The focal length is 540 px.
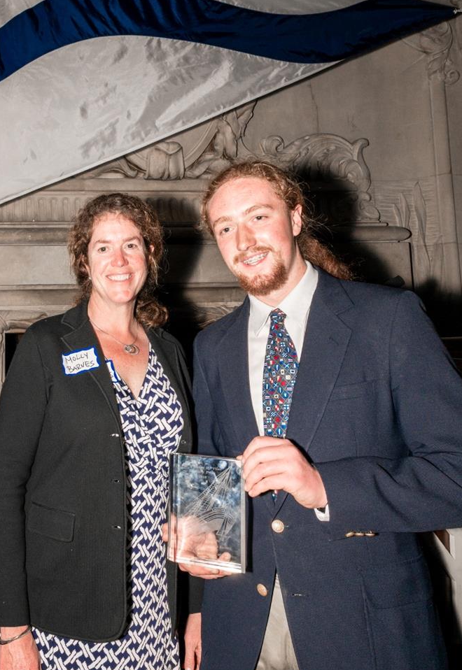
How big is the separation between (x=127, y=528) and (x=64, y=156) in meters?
2.79

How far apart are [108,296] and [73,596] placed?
1040 mm

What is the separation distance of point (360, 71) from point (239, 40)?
1281mm

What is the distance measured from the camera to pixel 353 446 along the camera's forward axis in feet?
4.69

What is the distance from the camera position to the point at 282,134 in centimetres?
462

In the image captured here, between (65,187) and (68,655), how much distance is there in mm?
3422

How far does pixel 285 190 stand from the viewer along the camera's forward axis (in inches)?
71.2

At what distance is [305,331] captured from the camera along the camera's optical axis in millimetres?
1552

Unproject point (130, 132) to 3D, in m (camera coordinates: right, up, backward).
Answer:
(-0.72, 1.44, -3.85)

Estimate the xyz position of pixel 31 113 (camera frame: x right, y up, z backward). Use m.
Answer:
(-1.34, 1.49, -3.62)

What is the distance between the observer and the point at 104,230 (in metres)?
2.08

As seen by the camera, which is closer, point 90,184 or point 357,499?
point 357,499

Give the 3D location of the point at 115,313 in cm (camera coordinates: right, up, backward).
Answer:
(-45, 8, -213)

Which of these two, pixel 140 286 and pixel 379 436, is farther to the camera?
pixel 140 286

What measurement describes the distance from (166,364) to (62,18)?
2936mm

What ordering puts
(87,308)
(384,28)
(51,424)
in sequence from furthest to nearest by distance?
(384,28) → (87,308) → (51,424)

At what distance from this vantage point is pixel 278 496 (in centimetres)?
146

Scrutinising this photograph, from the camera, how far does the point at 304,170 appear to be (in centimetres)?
460

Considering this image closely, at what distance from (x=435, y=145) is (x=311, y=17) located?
1.55 metres

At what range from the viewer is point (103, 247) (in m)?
2.08

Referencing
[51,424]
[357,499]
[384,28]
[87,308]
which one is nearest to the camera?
[357,499]

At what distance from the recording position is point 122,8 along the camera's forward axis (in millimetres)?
3819
